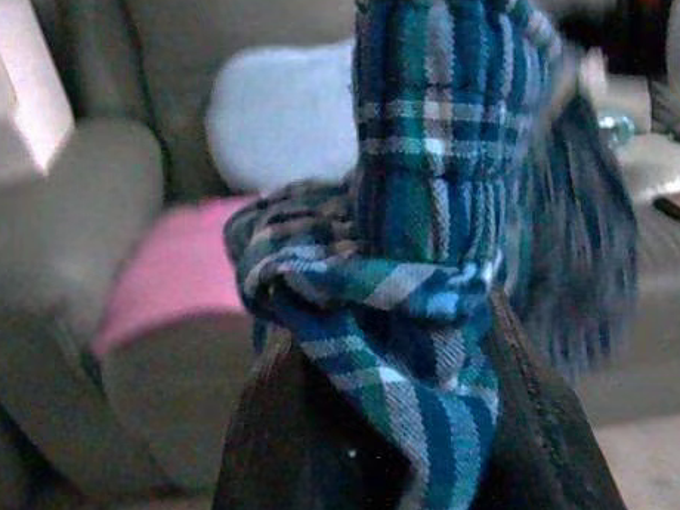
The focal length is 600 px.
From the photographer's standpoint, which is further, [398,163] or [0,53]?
[0,53]

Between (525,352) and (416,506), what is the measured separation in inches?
0.89

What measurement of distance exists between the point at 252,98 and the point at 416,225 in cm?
105.2

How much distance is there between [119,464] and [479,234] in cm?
99.4

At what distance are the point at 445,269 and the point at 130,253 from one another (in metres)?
0.947

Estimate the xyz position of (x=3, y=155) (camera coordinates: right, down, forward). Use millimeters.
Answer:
(-513, -151, 902)

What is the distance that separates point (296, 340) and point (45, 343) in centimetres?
83.0

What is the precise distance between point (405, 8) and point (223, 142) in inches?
41.02

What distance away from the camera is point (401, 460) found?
5.7 centimetres

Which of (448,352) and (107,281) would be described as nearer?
(448,352)

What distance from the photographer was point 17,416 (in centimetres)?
87.4

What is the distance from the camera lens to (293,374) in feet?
0.211

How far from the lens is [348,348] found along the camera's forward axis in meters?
0.060

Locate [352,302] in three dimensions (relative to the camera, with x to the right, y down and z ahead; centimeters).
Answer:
(0.1, 0.5, 6.2)

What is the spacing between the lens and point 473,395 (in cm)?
6.0

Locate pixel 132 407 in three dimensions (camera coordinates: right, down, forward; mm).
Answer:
(-283, 207, 817)

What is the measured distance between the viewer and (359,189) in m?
0.067

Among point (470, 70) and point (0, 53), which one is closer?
point (470, 70)

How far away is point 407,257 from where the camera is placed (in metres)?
0.065

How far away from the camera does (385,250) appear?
6.5 cm

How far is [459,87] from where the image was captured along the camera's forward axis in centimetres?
6.4
